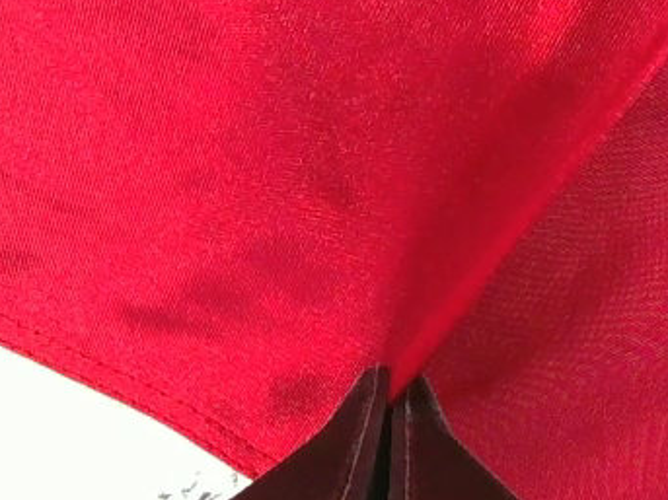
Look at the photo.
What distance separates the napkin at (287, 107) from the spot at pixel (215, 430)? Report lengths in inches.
about 3 in

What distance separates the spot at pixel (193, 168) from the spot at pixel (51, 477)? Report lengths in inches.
about 3 in

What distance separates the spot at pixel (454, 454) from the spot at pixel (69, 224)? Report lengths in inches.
about 4 in

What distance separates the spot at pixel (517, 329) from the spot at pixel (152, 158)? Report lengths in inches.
about 3 in

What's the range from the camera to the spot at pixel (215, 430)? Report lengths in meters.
about 0.17 m

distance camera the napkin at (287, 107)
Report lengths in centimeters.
about 14 cm

